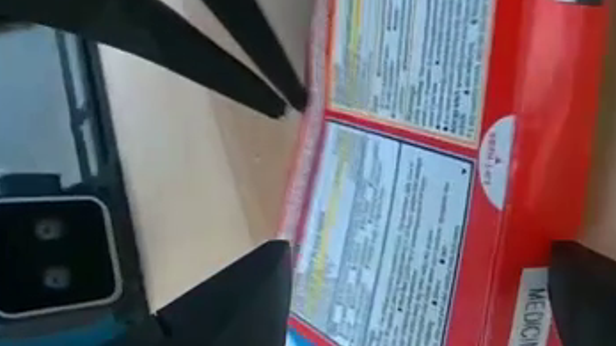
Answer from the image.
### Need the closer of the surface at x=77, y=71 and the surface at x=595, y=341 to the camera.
The surface at x=595, y=341

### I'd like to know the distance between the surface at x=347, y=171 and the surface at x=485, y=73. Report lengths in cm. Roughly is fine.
About 5 cm

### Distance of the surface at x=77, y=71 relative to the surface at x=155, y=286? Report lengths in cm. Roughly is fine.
About 11 cm

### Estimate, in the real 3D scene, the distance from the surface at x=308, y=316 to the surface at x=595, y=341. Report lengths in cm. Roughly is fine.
About 8 cm

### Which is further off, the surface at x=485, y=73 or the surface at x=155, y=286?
The surface at x=155, y=286

